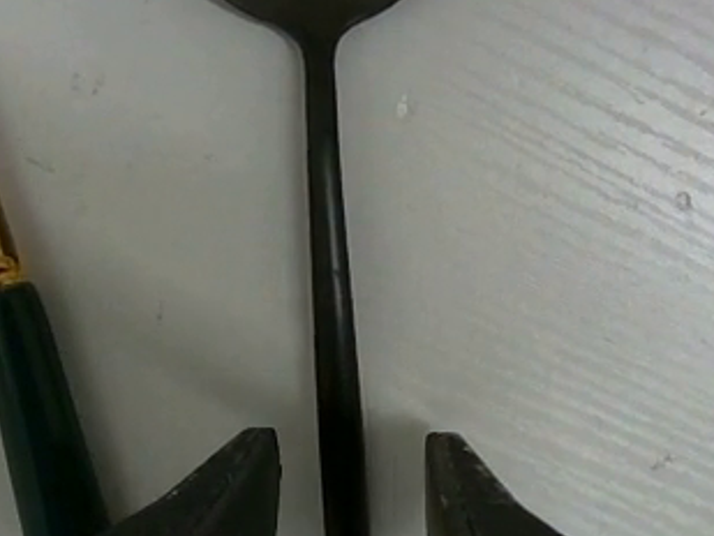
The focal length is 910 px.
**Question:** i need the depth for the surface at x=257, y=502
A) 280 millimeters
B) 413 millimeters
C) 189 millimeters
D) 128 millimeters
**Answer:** D

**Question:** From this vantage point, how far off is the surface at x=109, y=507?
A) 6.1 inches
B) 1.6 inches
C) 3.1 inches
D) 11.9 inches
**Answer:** A

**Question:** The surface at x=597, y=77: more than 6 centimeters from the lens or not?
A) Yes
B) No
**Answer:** A

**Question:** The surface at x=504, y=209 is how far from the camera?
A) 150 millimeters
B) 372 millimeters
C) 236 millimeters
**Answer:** A

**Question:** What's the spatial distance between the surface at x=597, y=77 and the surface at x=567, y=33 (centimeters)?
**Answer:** 0.8 centimeters

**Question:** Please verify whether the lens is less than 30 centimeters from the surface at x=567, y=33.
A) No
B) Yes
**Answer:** B

